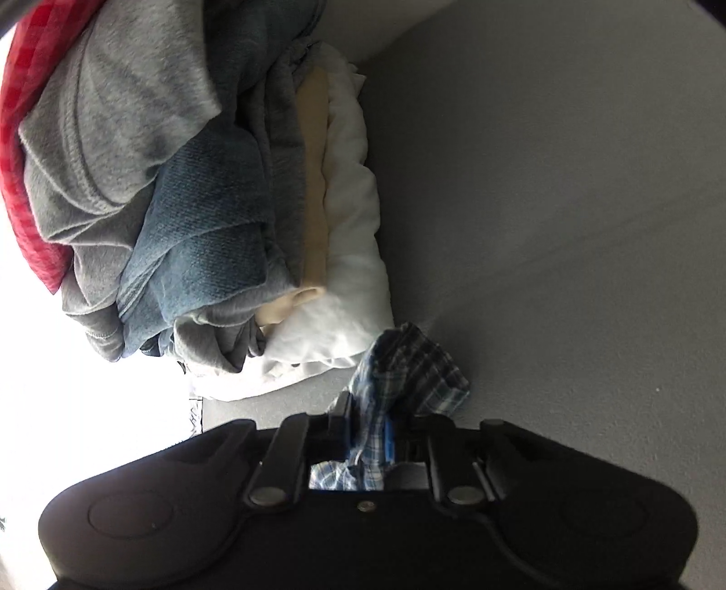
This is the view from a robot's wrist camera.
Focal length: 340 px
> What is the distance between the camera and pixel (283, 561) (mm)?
about 40 mm
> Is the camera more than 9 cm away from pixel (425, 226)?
yes
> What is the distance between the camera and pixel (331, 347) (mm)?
about 185 mm
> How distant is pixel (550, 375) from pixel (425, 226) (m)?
about 0.105 m
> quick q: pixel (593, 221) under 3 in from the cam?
no
